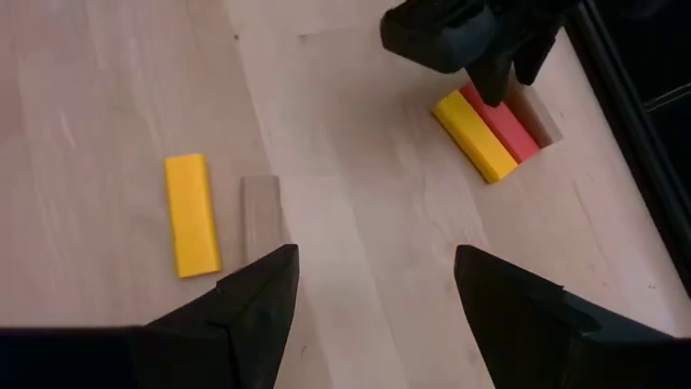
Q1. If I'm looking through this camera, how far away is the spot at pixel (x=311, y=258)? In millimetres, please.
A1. I'd estimate 232 millimetres.

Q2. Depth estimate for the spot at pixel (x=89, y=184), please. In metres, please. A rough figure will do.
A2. Somewhere near 0.22 metres.

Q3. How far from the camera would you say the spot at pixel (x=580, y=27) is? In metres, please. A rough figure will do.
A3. Around 0.31 metres.

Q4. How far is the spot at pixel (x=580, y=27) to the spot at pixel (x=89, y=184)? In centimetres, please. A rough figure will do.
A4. It's about 41 centimetres.

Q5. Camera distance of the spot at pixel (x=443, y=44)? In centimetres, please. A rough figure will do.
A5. I'd say 17 centimetres.

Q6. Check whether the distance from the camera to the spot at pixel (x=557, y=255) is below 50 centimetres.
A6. yes

